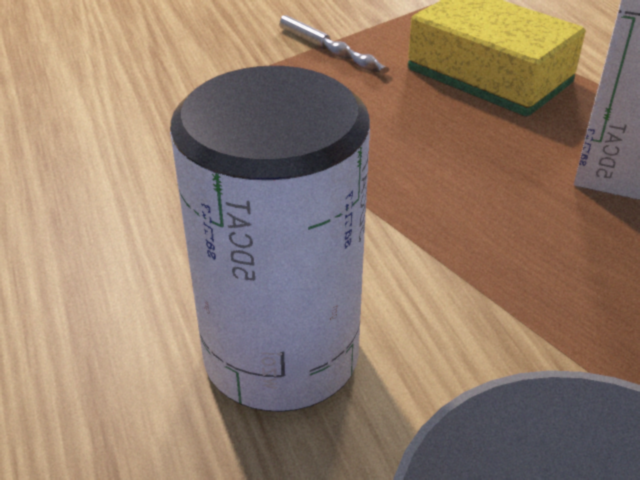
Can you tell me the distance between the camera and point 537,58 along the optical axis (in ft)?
1.52

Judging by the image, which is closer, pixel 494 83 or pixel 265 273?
pixel 265 273

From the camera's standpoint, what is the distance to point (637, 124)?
0.40 metres

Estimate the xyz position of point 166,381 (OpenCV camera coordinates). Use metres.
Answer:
(-0.064, 0.059, 0.331)

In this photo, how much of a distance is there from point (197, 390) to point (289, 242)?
101 mm

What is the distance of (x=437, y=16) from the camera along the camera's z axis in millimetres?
504

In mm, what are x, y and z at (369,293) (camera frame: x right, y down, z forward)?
(23, 25, 370)

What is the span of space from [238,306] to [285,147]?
64 mm

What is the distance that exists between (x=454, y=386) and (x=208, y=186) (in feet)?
0.47

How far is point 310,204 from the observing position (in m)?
0.25

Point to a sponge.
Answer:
(496, 51)

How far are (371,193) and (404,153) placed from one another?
4.3 cm

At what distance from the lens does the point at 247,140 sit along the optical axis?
9.75 inches

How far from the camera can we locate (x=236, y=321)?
0.28 m

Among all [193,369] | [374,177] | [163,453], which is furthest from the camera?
[374,177]

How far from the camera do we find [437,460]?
0.27m

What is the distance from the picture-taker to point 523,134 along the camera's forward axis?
18.53 inches

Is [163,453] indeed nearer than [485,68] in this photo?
Yes
